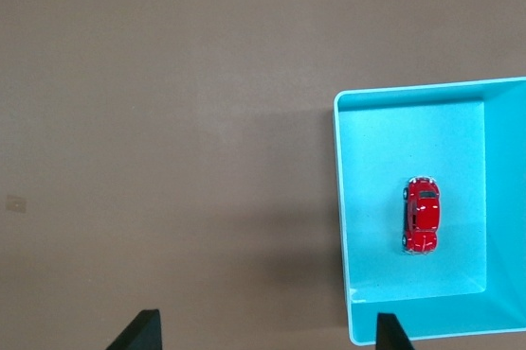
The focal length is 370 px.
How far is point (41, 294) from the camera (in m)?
0.554
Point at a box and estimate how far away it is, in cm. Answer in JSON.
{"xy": [465, 134], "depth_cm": 53.4}
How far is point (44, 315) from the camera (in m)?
0.558
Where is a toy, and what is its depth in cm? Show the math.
Position in the image: (421, 194)
Endpoints: (420, 253), (421, 176)
Size in the image = sqrt((421 - 420)^2 + (253 - 176)^2) = 77 px
True size: about 11.1 cm
Distance from the camera = focal length * true size / size in the image = 370 * 11.1 / 77 = 53.3 cm
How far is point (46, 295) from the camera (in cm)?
55.5
